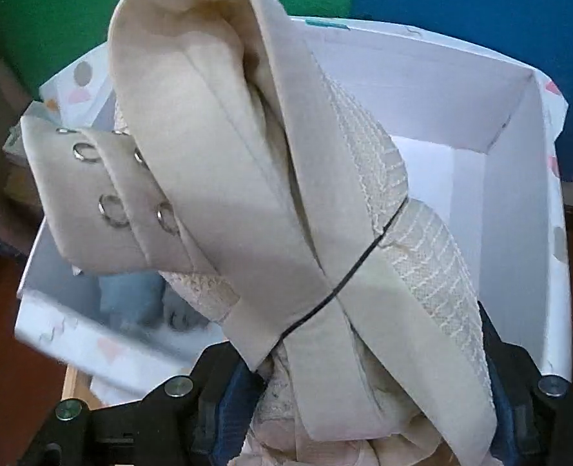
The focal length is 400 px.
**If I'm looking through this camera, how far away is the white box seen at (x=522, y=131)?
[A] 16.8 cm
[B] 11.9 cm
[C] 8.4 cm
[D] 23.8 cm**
D

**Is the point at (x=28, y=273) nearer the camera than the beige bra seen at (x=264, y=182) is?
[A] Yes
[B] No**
B

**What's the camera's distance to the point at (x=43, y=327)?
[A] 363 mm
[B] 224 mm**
B

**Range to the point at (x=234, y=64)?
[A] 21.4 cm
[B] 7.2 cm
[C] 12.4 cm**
B

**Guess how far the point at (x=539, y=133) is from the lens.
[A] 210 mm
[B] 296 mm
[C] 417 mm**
A

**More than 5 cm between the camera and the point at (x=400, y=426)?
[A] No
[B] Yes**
B

